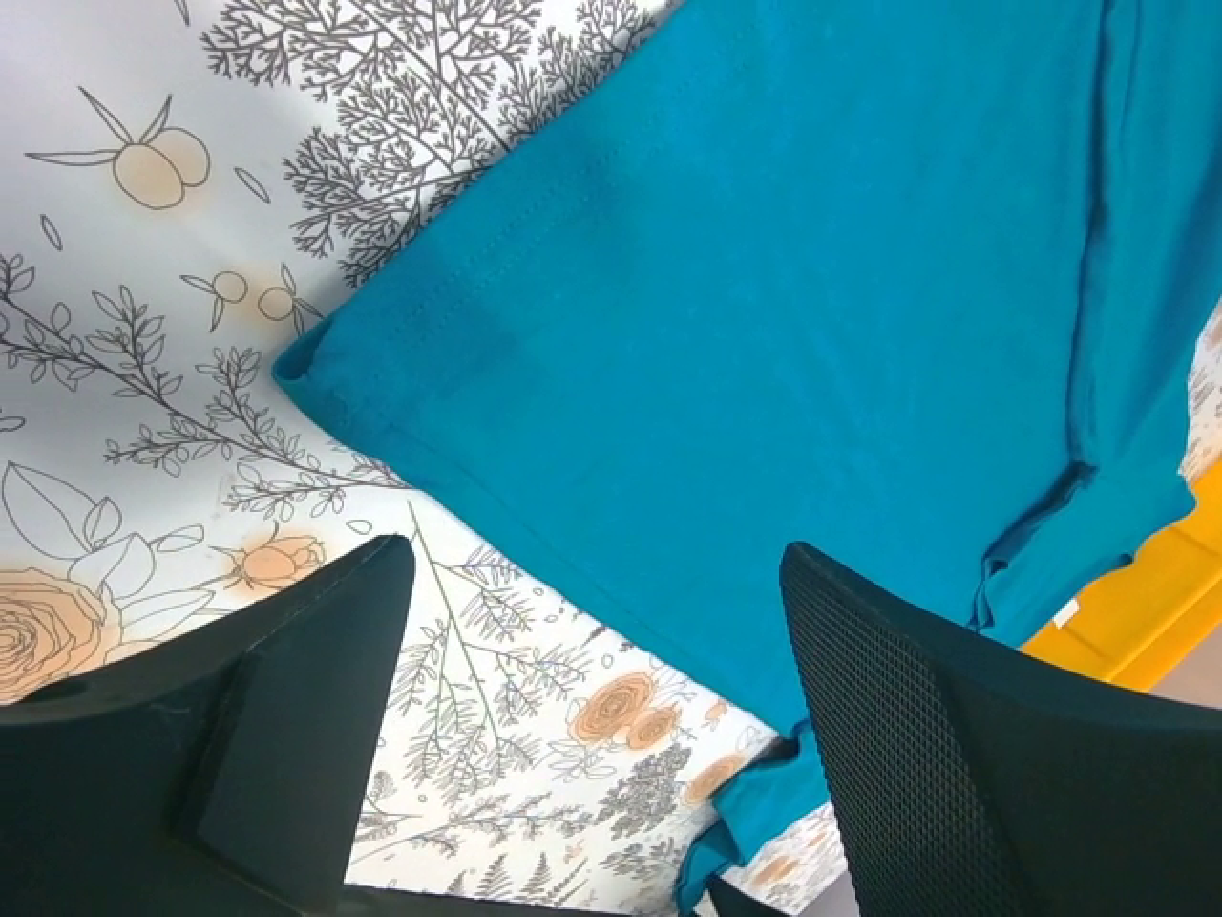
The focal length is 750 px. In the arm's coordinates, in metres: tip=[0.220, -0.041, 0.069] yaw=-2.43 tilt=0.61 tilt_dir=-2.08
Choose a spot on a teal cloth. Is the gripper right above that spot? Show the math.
Teal cloth: at (854, 281)
Going straight down, the gripper lands at: (469, 421)
Error right in the image ≈ 0.130 m
Error up in the image ≈ 0.005 m
Image right, in the arm's axes = (cos(yaw), sin(yaw)) = (cos(-2.43), sin(-2.43)) = (-0.757, -0.653)
Image up, in the arm's axes = (-sin(yaw), cos(yaw)) = (0.653, -0.757)
Move = error right * image right + error up * image up = 0.130 * (-0.757, -0.653) + 0.005 * (0.653, -0.757) = (-0.095, -0.089) m
Goal = tip + move = (0.220, -0.041) + (-0.095, -0.089) = (0.125, -0.130) m
Length of the move = sqrt((-0.095)^2 + (-0.089)^2) = 0.130 m
Lined up (within 0.02 m)? 0.130 >= 0.02, so no
